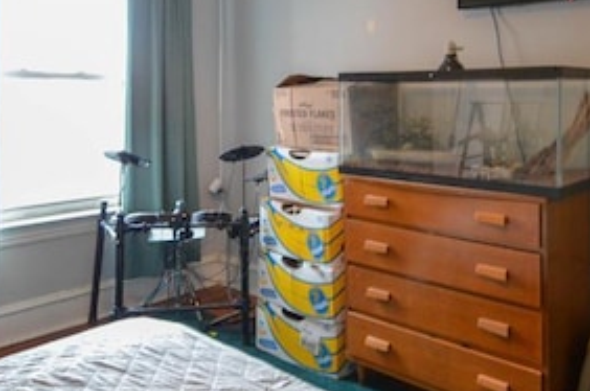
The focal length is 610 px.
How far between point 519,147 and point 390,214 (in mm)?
575

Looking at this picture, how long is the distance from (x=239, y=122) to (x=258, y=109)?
21 centimetres

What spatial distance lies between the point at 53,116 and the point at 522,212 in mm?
2501

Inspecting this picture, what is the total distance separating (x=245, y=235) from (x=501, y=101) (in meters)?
1.42

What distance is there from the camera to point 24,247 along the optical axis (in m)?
3.29

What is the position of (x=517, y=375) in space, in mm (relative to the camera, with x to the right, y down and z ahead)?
(782, 618, 2219)

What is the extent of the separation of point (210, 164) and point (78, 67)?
1.03 meters

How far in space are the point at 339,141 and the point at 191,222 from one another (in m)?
0.87

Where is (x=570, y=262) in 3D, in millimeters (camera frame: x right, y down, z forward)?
(1005, 235, 2262)

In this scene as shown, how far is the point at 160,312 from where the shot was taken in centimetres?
326

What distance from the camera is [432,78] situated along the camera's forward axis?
241 cm

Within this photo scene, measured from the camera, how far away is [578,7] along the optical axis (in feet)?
7.97

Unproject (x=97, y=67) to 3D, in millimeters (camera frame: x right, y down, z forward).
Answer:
(-1130, -741, 3482)

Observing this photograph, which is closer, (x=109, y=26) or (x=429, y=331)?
(x=429, y=331)

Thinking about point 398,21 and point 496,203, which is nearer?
point 496,203

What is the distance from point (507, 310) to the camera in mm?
2216

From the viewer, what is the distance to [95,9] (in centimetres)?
344

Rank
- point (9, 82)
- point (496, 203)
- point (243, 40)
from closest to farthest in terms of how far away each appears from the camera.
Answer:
point (496, 203) → point (9, 82) → point (243, 40)

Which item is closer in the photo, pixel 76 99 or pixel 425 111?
pixel 425 111

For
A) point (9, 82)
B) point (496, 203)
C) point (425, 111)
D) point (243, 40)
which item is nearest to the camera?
point (496, 203)

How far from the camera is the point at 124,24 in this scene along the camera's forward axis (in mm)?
3516

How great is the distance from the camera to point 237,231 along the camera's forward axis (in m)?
3.19

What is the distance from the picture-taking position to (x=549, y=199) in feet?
6.83
